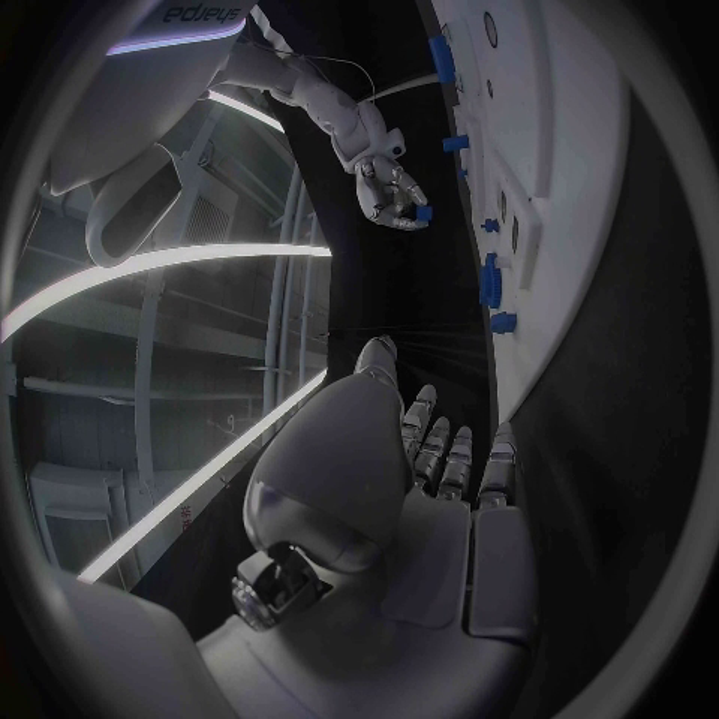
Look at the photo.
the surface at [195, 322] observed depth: 1598 millimetres
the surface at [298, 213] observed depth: 2320 millimetres
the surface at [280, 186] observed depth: 2498 millimetres
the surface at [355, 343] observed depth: 1280 millimetres
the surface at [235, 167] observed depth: 1893 millimetres
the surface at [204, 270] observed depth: 1641 millimetres
